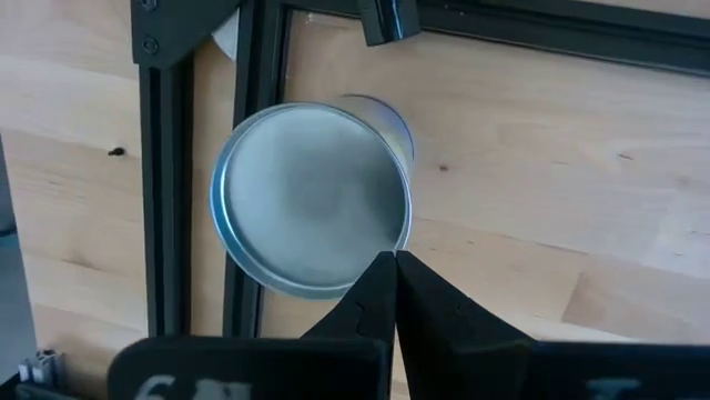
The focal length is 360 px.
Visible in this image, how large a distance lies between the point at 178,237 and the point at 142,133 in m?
0.067

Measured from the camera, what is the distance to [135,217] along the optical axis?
0.245 meters

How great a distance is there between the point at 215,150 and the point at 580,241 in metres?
0.222

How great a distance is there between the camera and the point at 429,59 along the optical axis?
0.186 meters

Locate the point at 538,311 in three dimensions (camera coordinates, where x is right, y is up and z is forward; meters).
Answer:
(0.112, -0.067, 0.221)

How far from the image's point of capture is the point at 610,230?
0.199 m

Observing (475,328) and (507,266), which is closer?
(475,328)

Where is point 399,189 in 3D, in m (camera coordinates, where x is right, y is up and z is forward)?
(0.014, 0.005, 0.122)

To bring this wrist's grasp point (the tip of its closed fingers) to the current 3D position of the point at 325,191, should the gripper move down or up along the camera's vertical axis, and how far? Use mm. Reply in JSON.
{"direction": "up", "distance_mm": 23}

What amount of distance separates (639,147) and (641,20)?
63mm

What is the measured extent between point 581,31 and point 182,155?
220 millimetres

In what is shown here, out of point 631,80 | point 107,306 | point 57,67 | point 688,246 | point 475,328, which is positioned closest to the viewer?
point 475,328

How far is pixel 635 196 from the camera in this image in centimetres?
19.1

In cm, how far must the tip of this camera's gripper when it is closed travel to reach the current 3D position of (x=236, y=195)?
6.0

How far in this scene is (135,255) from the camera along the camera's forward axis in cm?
25.5

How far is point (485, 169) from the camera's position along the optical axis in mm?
200

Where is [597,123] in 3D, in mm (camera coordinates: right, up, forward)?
(123, 41, 183)

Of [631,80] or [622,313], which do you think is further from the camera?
[622,313]

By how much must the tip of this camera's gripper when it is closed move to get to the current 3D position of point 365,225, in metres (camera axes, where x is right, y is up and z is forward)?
(-0.008, 0.012, 0.017)

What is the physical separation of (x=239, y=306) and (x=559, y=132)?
8.57 inches

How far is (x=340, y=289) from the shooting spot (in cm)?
12.6

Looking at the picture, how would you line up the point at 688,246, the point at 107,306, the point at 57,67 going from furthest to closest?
the point at 107,306, the point at 57,67, the point at 688,246

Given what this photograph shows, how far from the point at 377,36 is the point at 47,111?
0.729 feet

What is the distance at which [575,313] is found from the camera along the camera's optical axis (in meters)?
0.218

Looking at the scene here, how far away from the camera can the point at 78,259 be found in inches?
10.43

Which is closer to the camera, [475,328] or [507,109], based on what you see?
[475,328]

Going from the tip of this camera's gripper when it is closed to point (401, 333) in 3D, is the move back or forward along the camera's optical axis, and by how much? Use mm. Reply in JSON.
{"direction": "back", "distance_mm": 18}
